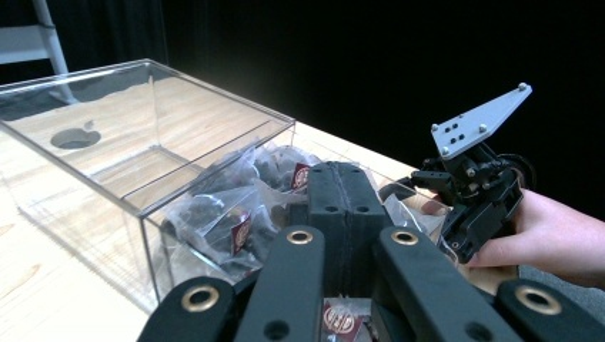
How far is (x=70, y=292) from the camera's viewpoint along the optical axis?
8.93 inches

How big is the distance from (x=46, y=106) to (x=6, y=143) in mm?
59

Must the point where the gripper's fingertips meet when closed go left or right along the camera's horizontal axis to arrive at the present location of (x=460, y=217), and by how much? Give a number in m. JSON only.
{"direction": "right", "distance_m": 0.128}

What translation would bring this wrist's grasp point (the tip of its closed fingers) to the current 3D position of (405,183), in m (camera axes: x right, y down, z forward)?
(0.109, 0.006, 0.241)

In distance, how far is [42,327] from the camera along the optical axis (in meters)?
0.206

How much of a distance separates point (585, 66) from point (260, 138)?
648 mm

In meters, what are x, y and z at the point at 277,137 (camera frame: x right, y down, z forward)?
(-0.021, -0.028, 0.258)

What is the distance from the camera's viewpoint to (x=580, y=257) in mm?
244

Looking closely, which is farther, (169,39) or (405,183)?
(169,39)

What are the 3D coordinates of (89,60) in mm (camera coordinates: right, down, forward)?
(-1241, -645, 1785)

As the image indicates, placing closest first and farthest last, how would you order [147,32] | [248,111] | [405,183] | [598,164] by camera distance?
[248,111] → [405,183] → [598,164] → [147,32]

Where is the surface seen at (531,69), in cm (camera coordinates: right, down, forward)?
(44.7, -20.0, 60.0)

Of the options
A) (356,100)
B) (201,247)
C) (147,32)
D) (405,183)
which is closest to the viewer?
(201,247)

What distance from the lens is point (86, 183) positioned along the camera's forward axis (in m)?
0.173

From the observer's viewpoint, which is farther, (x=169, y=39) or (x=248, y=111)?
(x=169, y=39)

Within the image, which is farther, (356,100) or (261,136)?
(356,100)

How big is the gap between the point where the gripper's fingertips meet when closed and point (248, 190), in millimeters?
85

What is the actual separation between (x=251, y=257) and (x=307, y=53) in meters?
0.818

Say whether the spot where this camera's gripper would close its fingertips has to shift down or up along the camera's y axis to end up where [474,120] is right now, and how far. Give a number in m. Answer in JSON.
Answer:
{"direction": "up", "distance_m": 0.051}

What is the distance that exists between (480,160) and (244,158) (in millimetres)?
193

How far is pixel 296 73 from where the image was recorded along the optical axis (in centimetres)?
94.6

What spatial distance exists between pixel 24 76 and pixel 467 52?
2070 mm

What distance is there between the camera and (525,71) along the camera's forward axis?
60.7cm

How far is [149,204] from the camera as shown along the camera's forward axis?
0.555 feet

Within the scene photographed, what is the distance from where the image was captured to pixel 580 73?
1.846 ft

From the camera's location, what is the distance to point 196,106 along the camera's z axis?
0.322 meters

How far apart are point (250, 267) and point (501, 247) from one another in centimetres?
22.2
